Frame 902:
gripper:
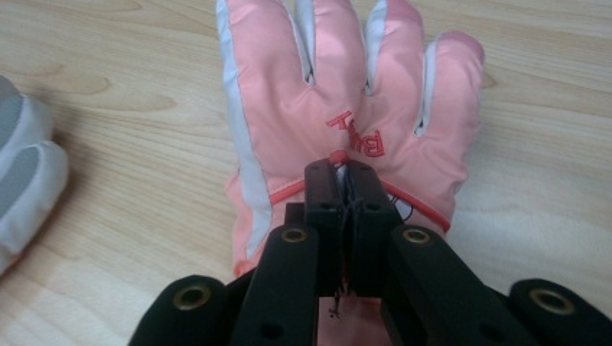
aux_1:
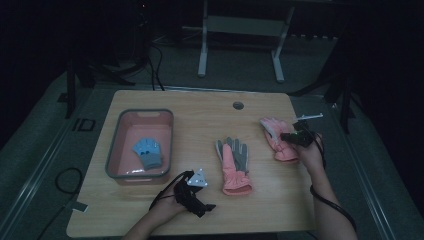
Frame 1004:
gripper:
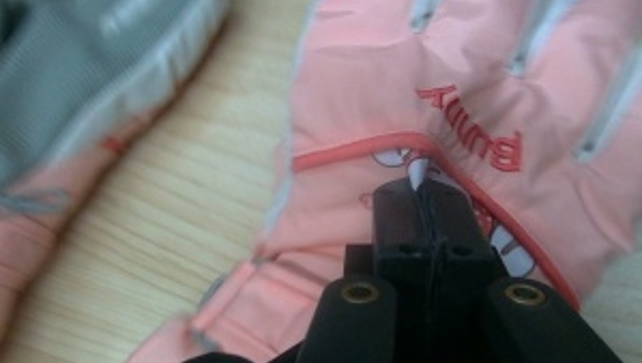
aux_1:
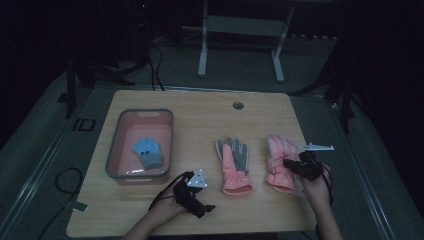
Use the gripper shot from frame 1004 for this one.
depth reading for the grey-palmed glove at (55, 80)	176 millimeters
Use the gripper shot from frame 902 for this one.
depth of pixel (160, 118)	176 millimeters
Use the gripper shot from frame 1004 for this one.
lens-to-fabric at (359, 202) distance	118 millimeters
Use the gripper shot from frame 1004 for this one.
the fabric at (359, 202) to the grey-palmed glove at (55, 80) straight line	125 millimeters
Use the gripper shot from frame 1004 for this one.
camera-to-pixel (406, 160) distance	117 millimeters
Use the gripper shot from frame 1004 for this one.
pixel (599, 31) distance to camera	129 millimeters
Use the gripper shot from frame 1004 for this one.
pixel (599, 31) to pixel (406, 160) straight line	71 millimeters
